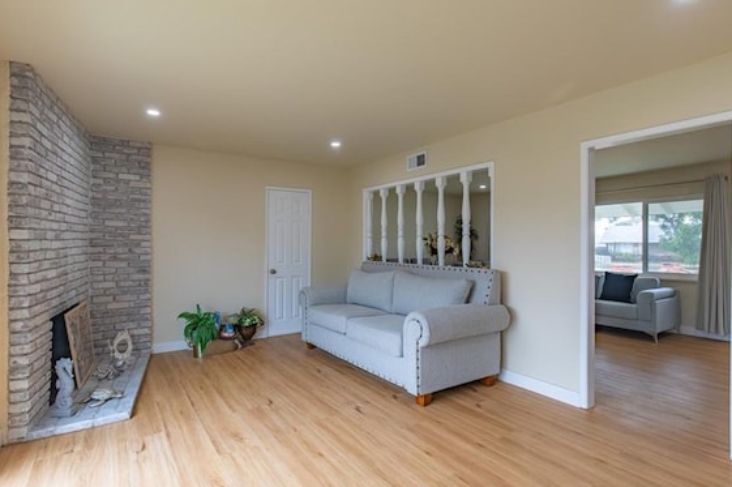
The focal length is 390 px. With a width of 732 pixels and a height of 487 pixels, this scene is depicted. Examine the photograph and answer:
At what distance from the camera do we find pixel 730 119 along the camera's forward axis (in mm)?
2360

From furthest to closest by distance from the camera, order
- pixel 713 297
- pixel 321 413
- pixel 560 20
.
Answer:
pixel 713 297 > pixel 321 413 > pixel 560 20

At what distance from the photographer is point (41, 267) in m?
2.58

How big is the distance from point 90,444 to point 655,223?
7.22m

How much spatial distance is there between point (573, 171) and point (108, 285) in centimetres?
459

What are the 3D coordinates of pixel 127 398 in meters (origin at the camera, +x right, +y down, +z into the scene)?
(-1.84, 1.19, 2.95)

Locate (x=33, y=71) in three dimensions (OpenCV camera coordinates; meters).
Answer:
(-2.11, -1.09, 2.47)

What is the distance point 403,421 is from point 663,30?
2.79 meters

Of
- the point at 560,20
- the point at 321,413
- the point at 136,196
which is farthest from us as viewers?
the point at 136,196

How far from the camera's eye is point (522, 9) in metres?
1.91

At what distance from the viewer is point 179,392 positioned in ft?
10.7

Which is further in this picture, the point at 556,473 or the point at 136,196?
the point at 136,196

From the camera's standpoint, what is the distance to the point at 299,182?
5.40m

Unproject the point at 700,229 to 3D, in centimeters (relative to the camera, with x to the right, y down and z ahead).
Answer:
(465, -20, 558)

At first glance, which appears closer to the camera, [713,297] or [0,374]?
[0,374]

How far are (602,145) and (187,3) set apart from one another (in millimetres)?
2855

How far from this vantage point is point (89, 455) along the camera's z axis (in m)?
2.25

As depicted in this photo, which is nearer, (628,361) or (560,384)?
(560,384)

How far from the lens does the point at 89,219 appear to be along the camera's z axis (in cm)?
399

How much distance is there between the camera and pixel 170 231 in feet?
14.7

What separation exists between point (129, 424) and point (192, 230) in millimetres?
2477

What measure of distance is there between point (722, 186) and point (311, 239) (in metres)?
5.46

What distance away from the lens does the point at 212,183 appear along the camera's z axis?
4.75m
